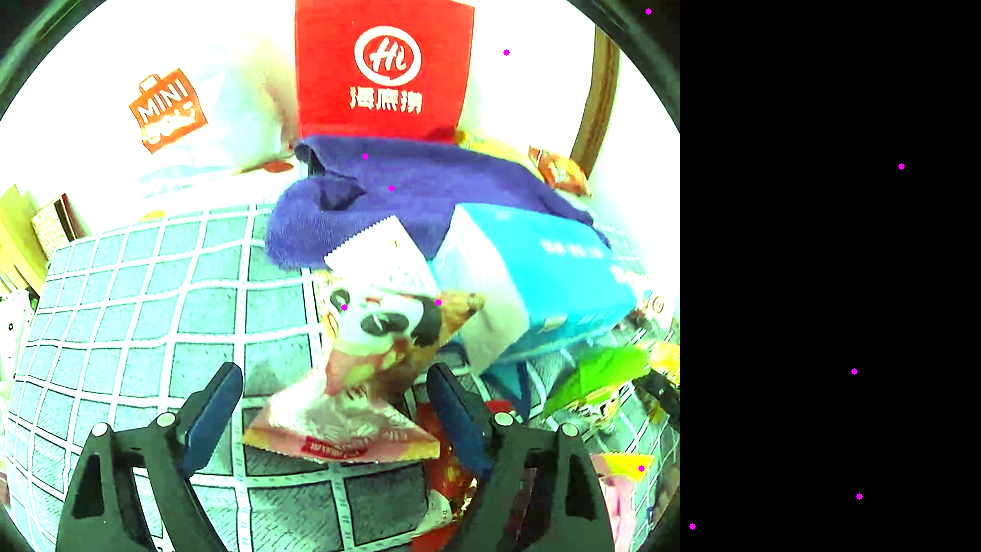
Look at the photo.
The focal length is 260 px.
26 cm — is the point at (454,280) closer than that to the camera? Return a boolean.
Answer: true
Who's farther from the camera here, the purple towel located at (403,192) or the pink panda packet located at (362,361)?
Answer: the purple towel
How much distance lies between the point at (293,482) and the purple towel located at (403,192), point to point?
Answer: around 26.2 cm
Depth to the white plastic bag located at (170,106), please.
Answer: around 19.3 cm
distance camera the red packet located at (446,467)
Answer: around 8.2 cm
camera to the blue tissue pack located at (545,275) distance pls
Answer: around 9.7 cm
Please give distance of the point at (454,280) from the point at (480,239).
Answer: around 3.5 cm
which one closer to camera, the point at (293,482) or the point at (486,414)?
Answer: the point at (486,414)
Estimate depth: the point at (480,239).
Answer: around 11.8 cm
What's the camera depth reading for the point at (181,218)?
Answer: around 20.3 cm
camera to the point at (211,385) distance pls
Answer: around 8.5 cm
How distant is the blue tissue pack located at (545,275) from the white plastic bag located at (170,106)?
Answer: around 36.6 cm
